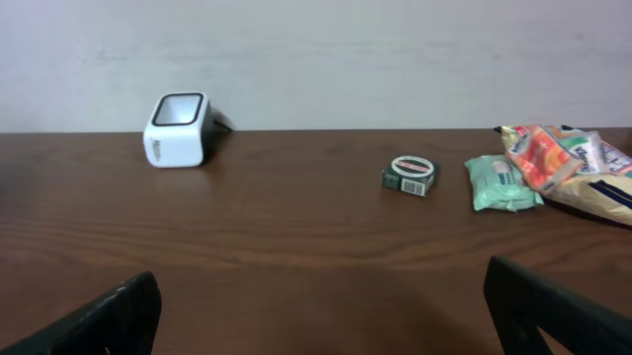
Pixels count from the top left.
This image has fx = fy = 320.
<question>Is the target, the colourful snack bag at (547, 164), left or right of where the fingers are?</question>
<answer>right</answer>
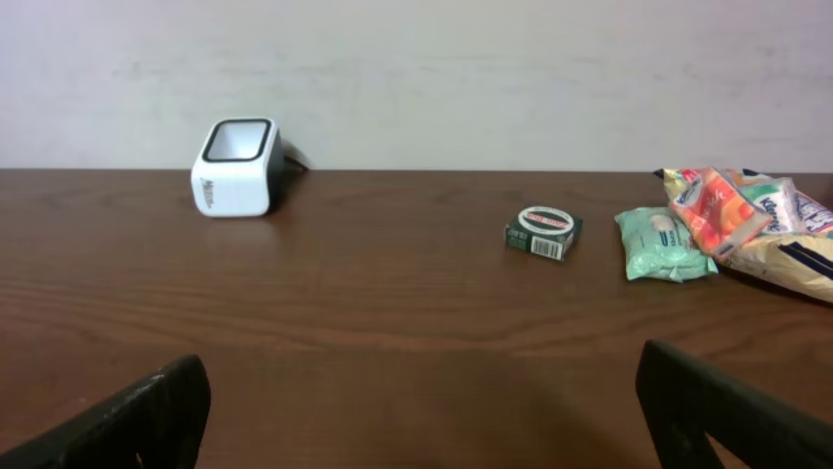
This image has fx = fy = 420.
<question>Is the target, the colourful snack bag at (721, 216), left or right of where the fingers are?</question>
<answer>right</answer>
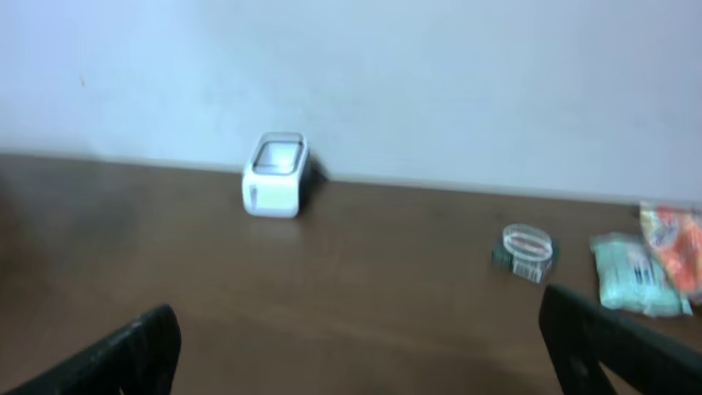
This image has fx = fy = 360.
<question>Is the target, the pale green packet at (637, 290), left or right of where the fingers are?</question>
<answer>right</answer>
